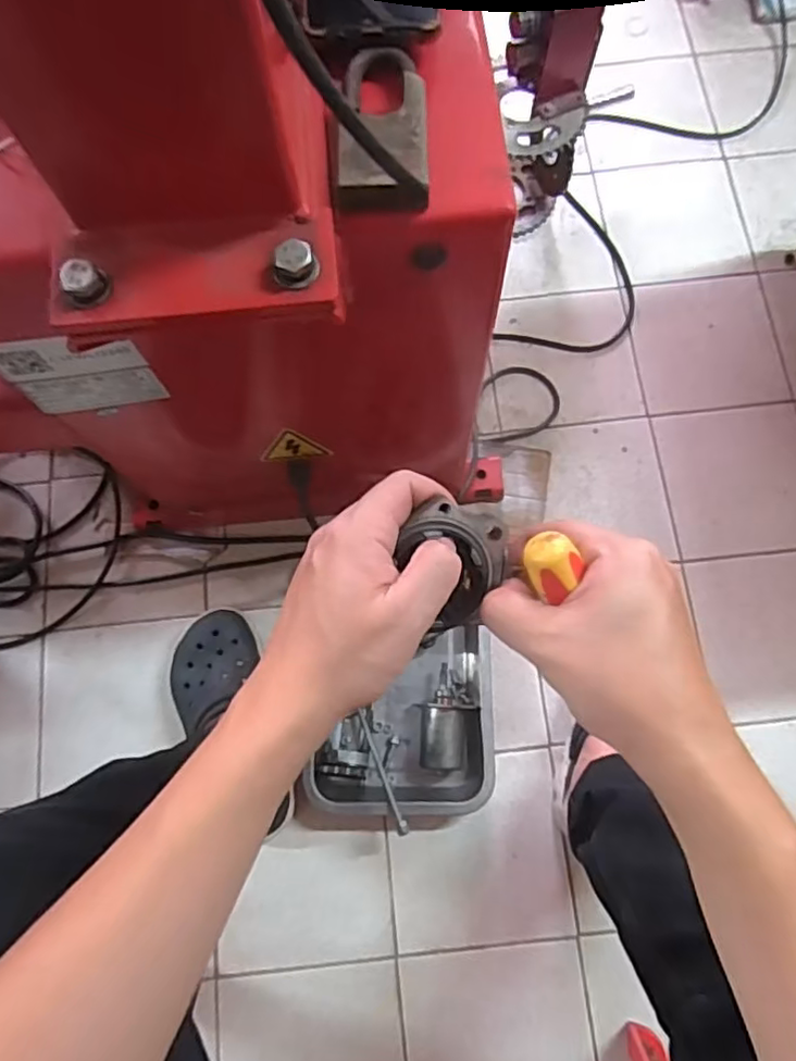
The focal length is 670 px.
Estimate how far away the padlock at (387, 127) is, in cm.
36.2
